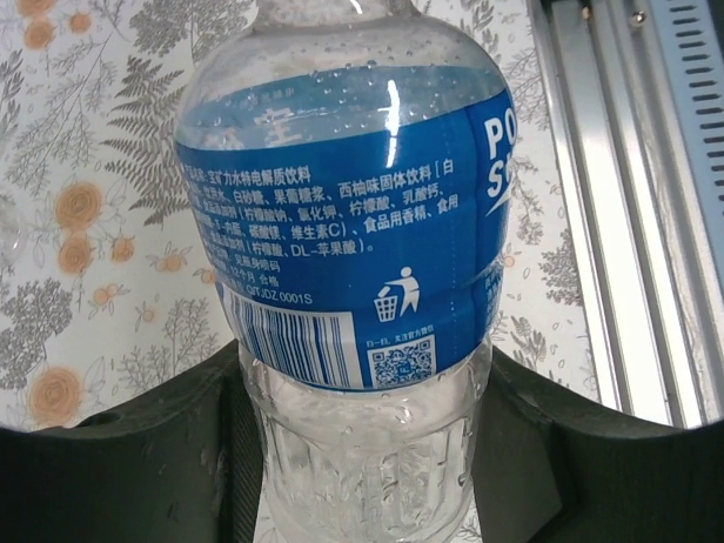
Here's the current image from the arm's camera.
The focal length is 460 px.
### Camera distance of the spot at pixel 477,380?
9.7 centimetres

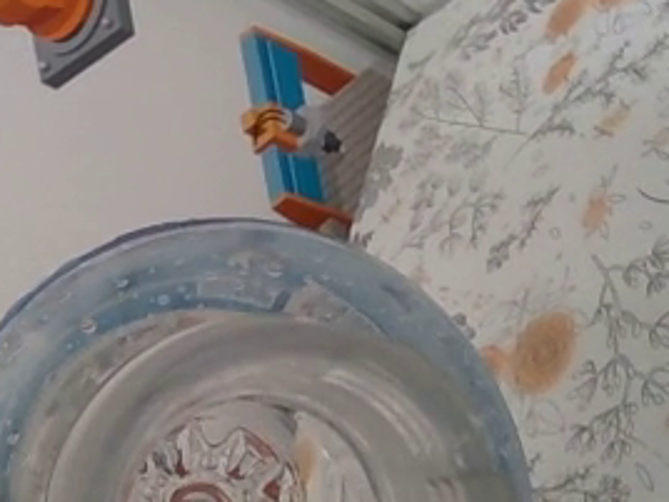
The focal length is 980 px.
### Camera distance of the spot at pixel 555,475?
39.8 centimetres

